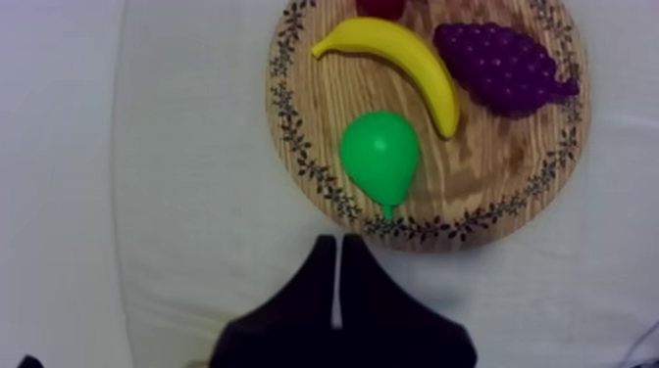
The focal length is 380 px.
(1) please estimate depth for the surface at 532,229
Solution: 33 cm
(2) What's the distance from my viewpoint to the surface at 319,154?
Solution: 37 cm
(3) what's the real distance the surface at 532,229 to the surface at 319,154
Solution: 23 cm
